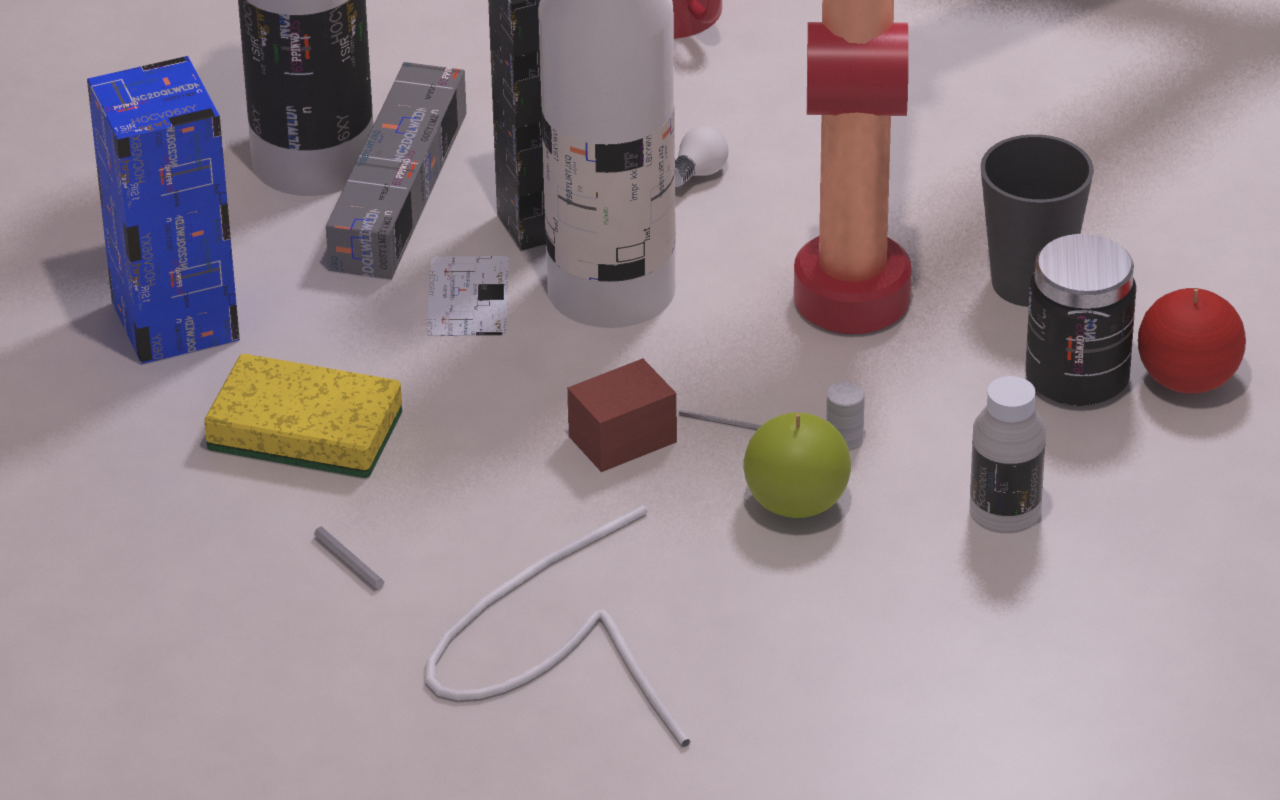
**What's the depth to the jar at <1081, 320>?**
~9.7 feet.

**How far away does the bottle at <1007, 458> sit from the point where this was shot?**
~9.4 feet.

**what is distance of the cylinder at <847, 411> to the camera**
~9.7 feet.

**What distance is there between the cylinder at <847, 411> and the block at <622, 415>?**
~0.5 feet.

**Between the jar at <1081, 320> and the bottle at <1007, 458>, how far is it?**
~0.4 feet.

